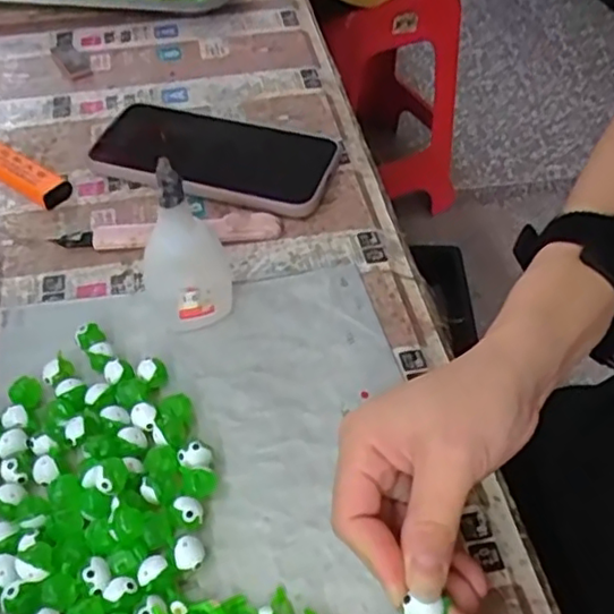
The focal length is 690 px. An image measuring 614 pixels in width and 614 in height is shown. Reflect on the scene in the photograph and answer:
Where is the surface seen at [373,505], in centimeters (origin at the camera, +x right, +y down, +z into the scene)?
(2.6, 7.7, 26.2)

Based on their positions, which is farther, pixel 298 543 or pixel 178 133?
pixel 178 133

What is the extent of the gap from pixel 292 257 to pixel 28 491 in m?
0.20

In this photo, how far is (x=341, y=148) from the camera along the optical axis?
491 mm

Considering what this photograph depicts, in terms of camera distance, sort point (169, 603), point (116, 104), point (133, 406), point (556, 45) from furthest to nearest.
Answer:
point (556, 45) → point (116, 104) → point (133, 406) → point (169, 603)

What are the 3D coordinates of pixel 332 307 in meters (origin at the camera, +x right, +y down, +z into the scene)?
(0.014, 0.001, 0.390)

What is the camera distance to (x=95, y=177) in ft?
1.57

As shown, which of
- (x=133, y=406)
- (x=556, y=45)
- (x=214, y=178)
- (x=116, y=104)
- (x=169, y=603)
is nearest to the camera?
(x=169, y=603)

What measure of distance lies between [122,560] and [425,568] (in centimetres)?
12.5

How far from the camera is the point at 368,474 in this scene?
265 millimetres

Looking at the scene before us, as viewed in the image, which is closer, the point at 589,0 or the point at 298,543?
the point at 298,543

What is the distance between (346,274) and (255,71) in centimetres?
23.6

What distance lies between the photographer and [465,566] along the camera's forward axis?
261 millimetres

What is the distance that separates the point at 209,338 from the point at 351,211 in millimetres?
136

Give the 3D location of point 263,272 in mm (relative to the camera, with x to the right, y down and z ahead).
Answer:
(-26, -20, 412)

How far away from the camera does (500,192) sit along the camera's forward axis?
1.75m

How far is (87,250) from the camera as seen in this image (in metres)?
0.42

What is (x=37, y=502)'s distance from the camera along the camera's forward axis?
0.30 m

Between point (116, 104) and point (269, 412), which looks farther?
point (116, 104)

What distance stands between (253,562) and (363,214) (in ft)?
0.79

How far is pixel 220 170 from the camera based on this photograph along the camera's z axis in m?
0.46

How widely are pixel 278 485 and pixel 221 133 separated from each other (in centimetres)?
27.4

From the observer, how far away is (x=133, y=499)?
30.0cm
